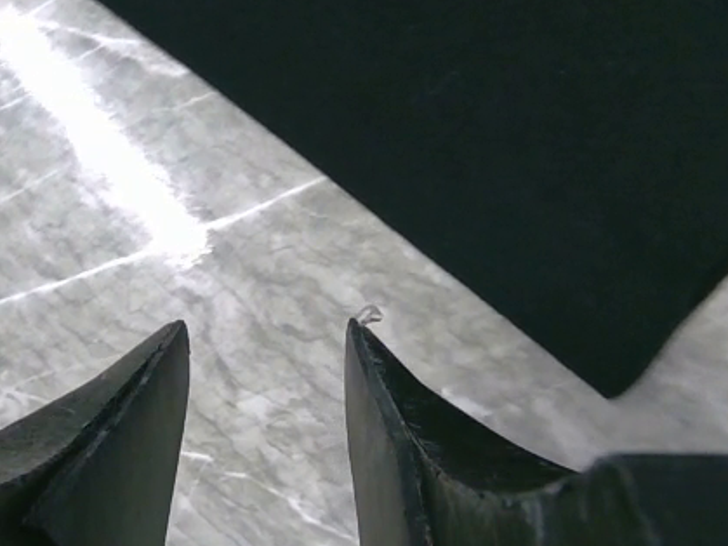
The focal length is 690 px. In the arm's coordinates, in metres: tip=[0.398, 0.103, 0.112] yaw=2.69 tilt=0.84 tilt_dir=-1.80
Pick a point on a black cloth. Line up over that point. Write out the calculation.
Black cloth: at (549, 51)
Going straight down, the gripper lands at: (344, 289)
Error right in the picture ≈ 0.067 m
Error up in the picture ≈ 0.079 m
Picture right, in the arm's axes = (cos(yaw), sin(yaw)) = (cos(2.69), sin(2.69)) = (-0.900, 0.436)
Picture up, in the arm's axes = (-sin(yaw), cos(yaw)) = (-0.436, -0.900)
Move = error right × picture right + error up × picture up = 0.067 × (-0.900, 0.436) + 0.079 × (-0.436, -0.900) = (-0.095, -0.042) m
Goal = tip + move = (0.398, 0.103) + (-0.095, -0.042) = (0.303, 0.061) m
Distance to move = √((-0.095)² + (-0.042)²) = 0.104 m
Lined up to begin with (within 0.02 m)? 0.104 ≥ 0.02, so no
